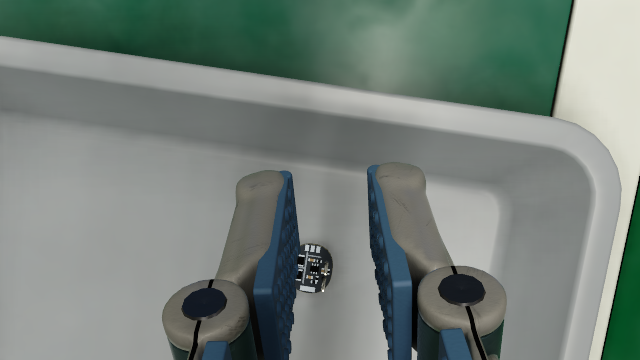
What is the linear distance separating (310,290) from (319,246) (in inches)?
0.90

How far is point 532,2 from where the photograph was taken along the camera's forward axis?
0.282m

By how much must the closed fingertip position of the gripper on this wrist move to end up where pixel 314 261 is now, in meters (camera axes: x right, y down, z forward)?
(-0.006, 0.026, 0.157)

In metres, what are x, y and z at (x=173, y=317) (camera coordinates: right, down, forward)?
(-0.025, 0.023, 0.100)

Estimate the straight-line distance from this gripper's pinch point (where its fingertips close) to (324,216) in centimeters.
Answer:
15.7

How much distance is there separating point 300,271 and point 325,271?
0.022 m

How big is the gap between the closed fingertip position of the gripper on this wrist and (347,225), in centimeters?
15.8

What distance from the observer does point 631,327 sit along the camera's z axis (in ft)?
0.987

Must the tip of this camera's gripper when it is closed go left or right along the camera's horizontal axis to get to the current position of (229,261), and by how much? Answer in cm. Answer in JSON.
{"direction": "left", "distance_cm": 2.1}

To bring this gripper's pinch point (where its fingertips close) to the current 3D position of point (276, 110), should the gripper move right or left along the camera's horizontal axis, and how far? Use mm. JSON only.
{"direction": "left", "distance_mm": 22}

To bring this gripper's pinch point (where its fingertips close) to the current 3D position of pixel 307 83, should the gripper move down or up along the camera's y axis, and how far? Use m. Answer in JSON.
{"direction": "up", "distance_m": 0.055}

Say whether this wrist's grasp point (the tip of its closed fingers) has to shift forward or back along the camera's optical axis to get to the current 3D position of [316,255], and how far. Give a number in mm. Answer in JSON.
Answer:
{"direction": "forward", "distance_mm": 158}

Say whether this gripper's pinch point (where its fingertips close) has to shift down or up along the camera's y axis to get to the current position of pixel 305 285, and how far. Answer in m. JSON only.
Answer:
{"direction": "down", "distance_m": 0.038}

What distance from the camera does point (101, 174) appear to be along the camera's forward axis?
29.4cm

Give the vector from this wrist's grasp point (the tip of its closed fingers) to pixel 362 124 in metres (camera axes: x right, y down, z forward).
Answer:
(0.015, -0.039, 0.118)

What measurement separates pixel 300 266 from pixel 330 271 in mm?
15

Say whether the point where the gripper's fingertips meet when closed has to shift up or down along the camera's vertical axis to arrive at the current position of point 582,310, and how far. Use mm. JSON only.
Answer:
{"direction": "down", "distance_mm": 42}

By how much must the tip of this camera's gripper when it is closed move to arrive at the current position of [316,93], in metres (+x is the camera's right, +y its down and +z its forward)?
(-0.005, -0.051, 0.113)

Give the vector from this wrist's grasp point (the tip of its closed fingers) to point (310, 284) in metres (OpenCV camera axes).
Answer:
(-0.008, 0.038, 0.159)

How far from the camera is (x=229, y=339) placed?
0.322 feet
